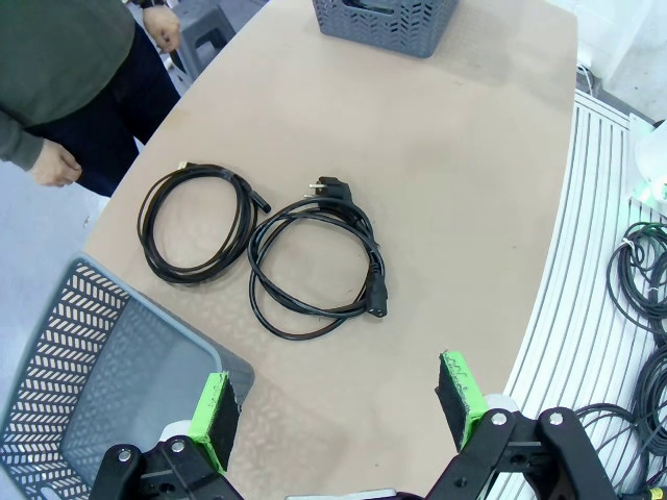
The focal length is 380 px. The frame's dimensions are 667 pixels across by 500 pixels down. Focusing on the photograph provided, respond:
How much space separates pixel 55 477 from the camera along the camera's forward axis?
12.60 inches

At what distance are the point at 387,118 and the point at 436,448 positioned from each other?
1.427 ft

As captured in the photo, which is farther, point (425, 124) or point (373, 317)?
point (425, 124)

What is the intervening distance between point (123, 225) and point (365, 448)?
418mm

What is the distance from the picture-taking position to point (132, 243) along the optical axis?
0.459 m

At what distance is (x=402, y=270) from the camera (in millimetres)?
436

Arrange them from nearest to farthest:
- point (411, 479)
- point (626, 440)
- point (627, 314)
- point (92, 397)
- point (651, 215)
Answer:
point (411, 479) < point (92, 397) < point (626, 440) < point (627, 314) < point (651, 215)

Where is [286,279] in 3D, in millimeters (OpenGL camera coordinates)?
(-47, -25, -436)

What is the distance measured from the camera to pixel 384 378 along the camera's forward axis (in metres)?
0.394

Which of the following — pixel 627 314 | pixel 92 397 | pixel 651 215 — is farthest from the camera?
pixel 651 215

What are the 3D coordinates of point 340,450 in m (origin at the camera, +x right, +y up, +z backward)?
(0.014, -0.206, -0.369)

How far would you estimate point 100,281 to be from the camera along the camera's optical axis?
1.193 ft

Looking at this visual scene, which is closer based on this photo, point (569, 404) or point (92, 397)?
point (92, 397)

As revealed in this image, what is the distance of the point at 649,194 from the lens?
0.570 metres

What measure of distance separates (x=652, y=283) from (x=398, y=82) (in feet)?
2.000

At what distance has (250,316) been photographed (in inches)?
16.66

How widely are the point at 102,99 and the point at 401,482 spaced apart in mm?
758

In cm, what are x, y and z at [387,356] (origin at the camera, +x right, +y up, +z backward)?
(6.6, -10.8, -40.3)

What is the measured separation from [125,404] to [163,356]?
0.081 meters

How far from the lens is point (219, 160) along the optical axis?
496 mm

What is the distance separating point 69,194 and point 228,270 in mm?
1416

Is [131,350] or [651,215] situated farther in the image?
[651,215]

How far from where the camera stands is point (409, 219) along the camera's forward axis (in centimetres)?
45.7
